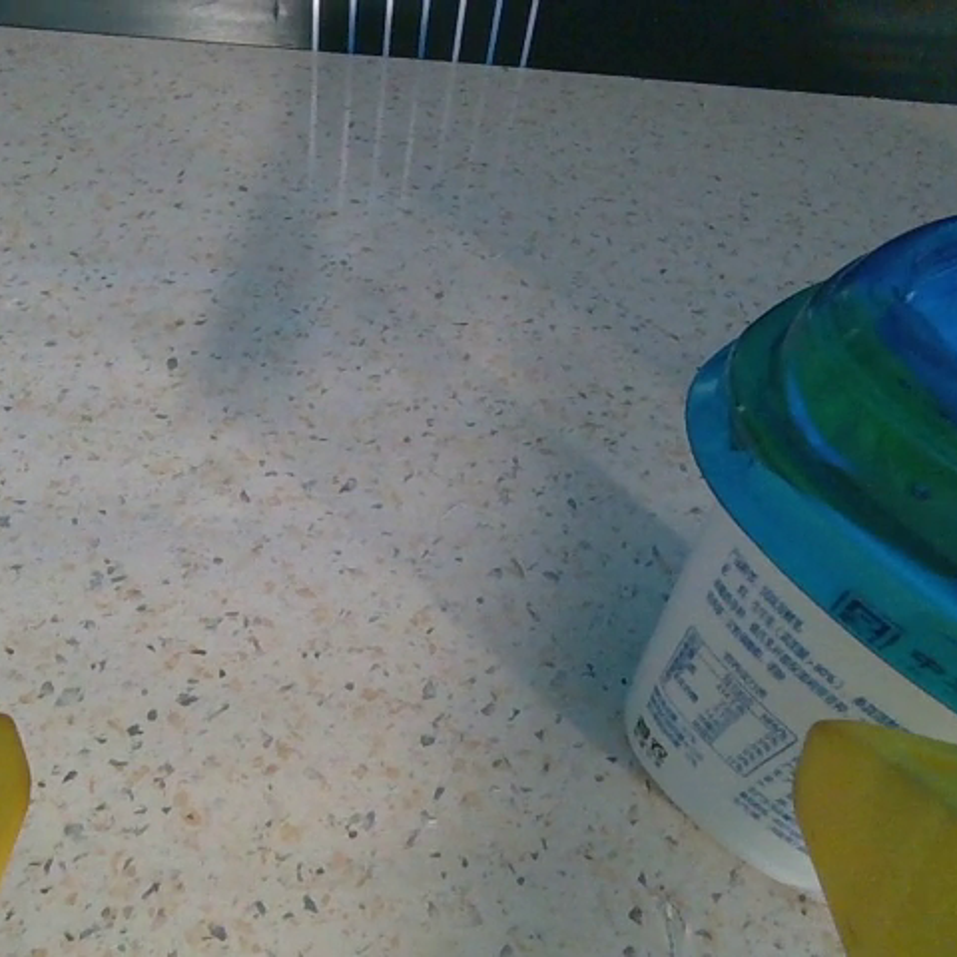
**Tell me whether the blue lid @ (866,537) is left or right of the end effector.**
right

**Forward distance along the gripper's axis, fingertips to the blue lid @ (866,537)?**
10 millimeters

